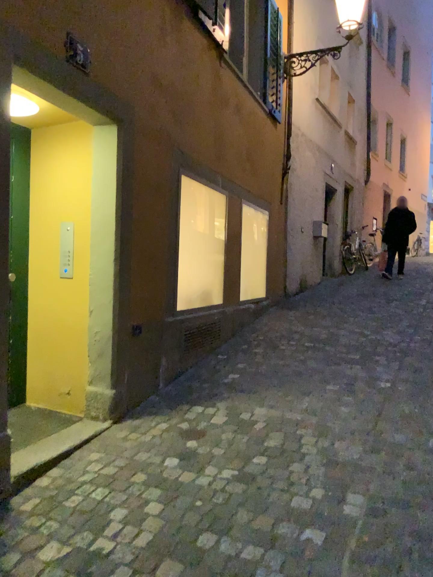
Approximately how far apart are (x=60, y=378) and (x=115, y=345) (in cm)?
61

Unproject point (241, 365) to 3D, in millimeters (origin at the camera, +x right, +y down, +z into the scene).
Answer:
(224, 725, 4176)

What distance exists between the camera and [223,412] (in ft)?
10.4

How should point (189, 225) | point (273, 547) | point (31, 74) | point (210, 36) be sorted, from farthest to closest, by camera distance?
point (210, 36), point (189, 225), point (31, 74), point (273, 547)

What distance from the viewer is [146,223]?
11.3 feet

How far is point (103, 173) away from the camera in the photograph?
318 centimetres

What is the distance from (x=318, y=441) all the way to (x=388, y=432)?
43 cm

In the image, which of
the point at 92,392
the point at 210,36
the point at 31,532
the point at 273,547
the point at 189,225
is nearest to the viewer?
the point at 273,547

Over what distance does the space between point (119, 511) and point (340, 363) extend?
8.34 ft

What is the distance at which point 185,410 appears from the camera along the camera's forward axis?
10.7ft

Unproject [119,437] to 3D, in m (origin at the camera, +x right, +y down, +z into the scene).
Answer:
(-0.58, 0.93, 2.88)

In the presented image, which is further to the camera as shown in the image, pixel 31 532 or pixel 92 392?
pixel 92 392

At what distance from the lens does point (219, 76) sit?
4715mm

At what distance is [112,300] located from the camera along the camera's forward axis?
10.3 ft

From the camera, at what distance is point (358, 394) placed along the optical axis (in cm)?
339

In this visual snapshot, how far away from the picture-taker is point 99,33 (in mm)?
2832

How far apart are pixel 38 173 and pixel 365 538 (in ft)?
10.3

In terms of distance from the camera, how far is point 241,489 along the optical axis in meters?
2.23

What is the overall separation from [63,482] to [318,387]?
76.4 inches

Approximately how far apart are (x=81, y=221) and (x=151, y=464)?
5.57ft

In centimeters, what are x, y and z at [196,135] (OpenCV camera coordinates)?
(-17, -130, 423)

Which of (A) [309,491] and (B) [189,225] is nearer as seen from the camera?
(A) [309,491]
